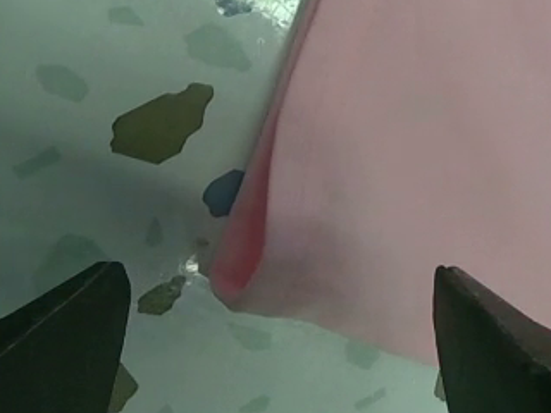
Judging from the image, how far is point (x=450, y=35) from point (x=345, y=289)?
A. 77 mm
B. 339 mm
C. 162 mm
D. 37 mm
A
Find the distance between point (x=74, y=93) and point (x=488, y=7).
A. 112 mm
B. 185 mm
A
Tell me how far into the scene point (x=74, y=93) sits, measured from the camera.
A. 150 mm
B. 299 mm
A
depth from camera for point (x=441, y=181)
A. 193 mm
B. 123 mm
A
Report the point-to-point distance between point (x=467, y=307) and point (x=303, y=35).
A. 81 mm
B. 37 mm
A
With point (x=467, y=307) as zero, what's the depth of point (x=450, y=35)?
A. 22 mm
B. 36 mm
C. 60 mm
C
